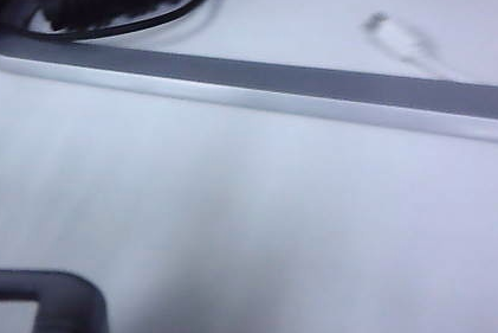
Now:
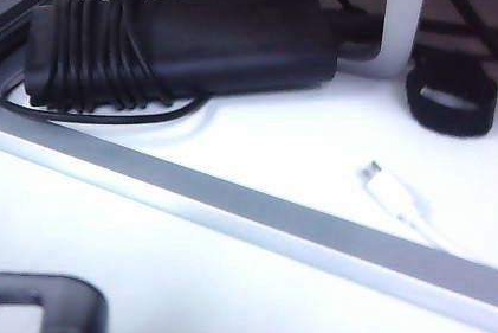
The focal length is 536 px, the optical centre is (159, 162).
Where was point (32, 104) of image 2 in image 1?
[53, 29]
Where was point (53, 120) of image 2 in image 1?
[75, 40]
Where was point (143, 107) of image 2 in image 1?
[154, 9]
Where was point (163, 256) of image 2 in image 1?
[200, 138]
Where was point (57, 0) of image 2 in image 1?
out of view
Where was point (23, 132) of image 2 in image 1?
[51, 56]
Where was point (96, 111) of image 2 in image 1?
[112, 23]
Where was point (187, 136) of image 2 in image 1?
[200, 28]
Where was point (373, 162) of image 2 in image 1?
[376, 14]
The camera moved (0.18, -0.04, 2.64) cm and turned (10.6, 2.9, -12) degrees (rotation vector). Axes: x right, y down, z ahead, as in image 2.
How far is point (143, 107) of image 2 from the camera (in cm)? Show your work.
Match in image 1: (154, 9)
Lens distortion: small
With the camera's turn undone = (154, 9) rotated by (-10.6, -2.9, 12) degrees = (148, 111)
Parallax in x = 148 - 143 = 5 px, too small to triangulate
Depth ≈ 25.8 cm
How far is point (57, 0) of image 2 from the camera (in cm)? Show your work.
Match in image 1: out of view, so can't triangulate
Depth ≈ 28.2 cm
